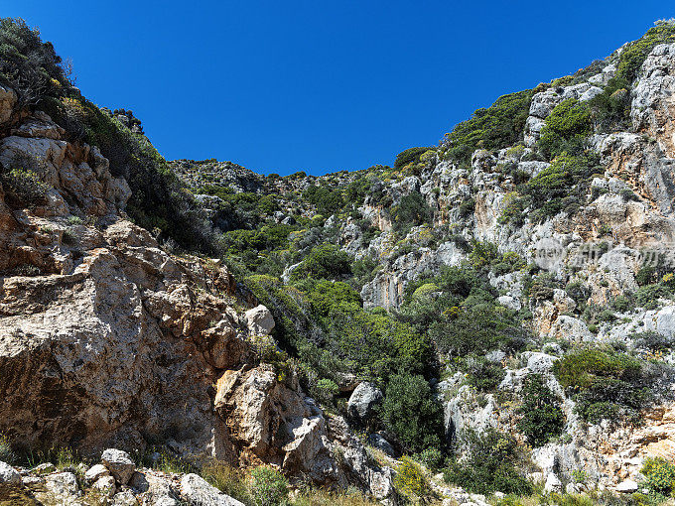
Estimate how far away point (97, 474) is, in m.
5.195
